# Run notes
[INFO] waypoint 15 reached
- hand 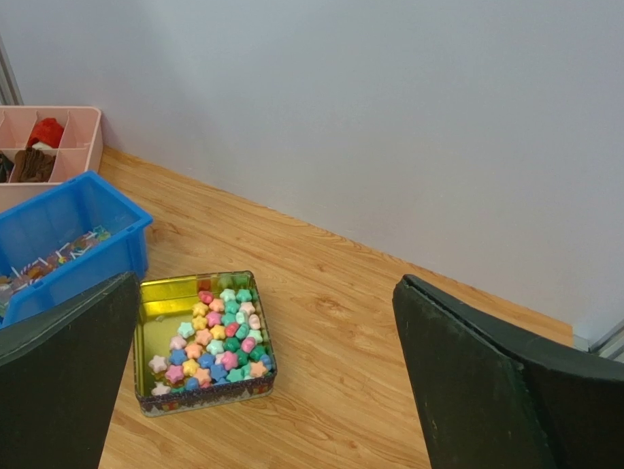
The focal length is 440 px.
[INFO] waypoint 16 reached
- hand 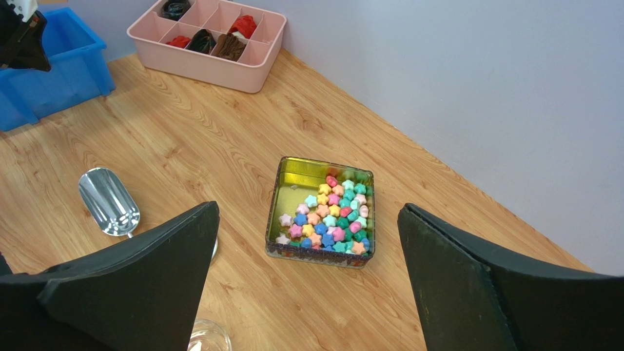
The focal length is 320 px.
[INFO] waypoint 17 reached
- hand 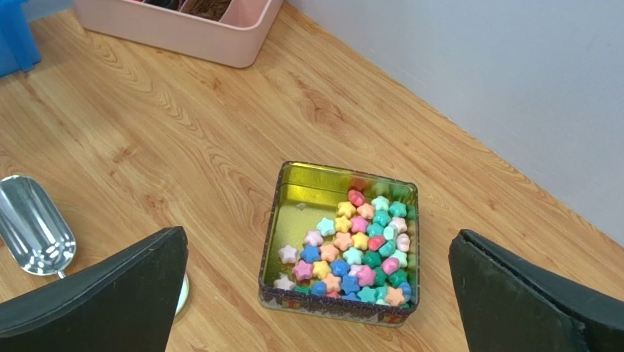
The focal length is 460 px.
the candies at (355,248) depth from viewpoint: 0.551 m
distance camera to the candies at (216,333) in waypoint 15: 0.597 m
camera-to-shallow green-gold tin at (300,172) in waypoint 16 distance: 0.595 m
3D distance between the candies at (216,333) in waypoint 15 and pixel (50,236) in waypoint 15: 0.301 m
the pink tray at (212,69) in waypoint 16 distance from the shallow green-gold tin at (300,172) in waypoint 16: 0.310 m
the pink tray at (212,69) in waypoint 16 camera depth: 0.684 m
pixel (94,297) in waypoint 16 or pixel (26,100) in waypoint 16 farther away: pixel (26,100) in waypoint 16
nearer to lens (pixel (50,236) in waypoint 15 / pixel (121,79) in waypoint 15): pixel (50,236) in waypoint 15
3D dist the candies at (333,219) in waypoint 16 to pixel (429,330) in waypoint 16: 0.439 m
